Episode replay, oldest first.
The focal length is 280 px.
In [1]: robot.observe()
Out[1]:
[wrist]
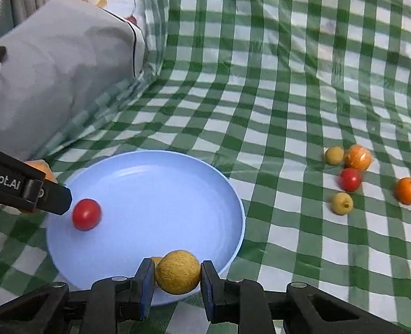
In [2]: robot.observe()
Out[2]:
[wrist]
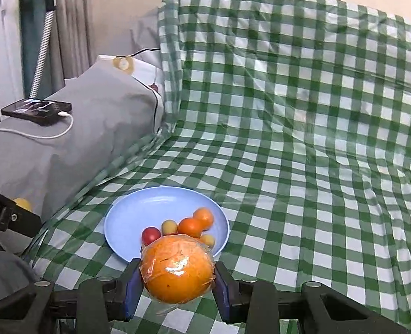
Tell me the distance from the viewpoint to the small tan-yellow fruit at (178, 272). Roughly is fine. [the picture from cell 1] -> 5 inches.
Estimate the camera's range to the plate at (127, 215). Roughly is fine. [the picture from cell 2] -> 18 inches.
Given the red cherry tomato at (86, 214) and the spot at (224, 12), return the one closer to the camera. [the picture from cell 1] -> The red cherry tomato at (86, 214).
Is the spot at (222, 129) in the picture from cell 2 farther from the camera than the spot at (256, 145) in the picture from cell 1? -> Yes.
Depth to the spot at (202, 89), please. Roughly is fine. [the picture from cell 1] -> 21 inches.
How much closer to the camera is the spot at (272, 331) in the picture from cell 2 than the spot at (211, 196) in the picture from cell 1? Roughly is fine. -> 10 inches.
